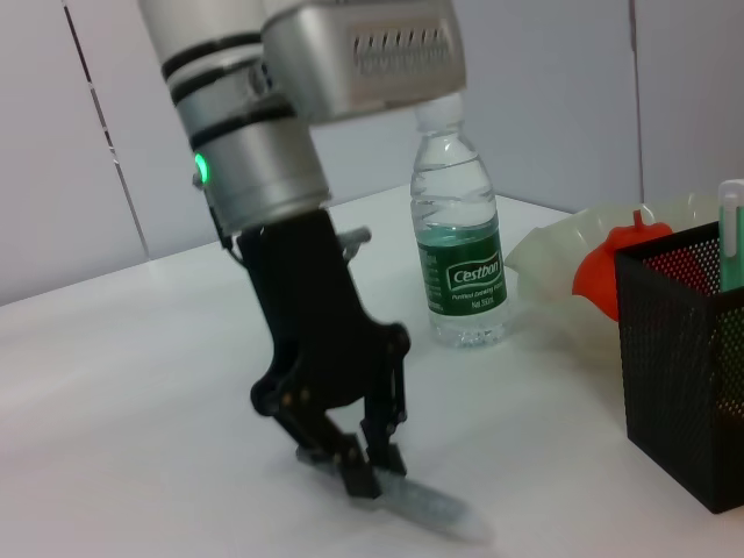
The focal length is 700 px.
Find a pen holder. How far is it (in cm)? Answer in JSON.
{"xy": [687, 348], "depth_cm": 30.8}
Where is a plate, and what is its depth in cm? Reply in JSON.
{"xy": [556, 258], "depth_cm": 54.3}
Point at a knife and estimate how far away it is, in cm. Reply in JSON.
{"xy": [427, 508], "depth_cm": 34.6}
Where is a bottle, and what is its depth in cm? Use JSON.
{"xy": [459, 250], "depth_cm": 48.1}
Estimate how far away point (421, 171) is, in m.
0.480
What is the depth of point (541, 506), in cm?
34.9
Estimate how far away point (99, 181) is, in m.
0.857
